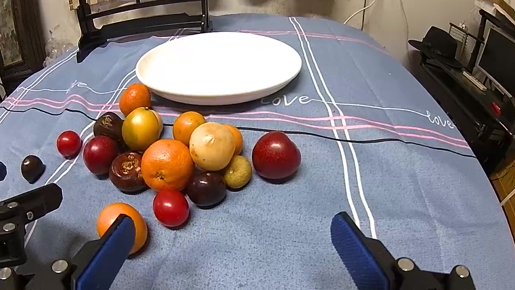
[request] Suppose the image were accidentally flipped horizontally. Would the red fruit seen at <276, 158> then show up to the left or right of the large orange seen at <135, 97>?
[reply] Left
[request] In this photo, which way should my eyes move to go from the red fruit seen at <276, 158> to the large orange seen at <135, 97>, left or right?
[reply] Left
